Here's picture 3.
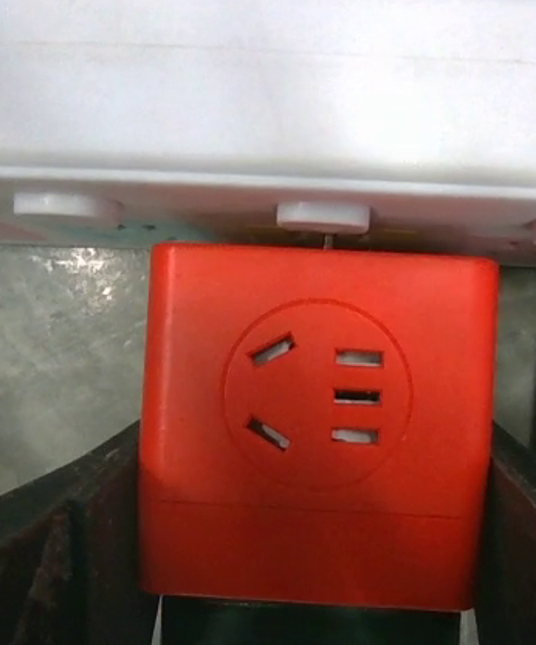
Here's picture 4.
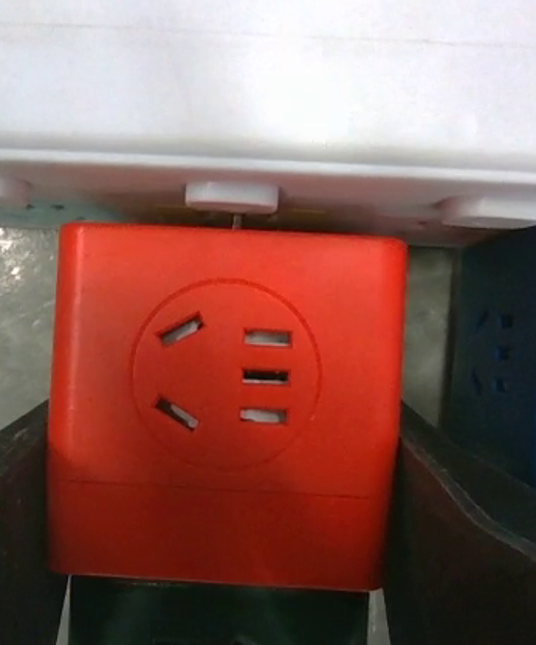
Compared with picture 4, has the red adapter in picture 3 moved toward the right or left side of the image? right
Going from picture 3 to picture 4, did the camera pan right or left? right
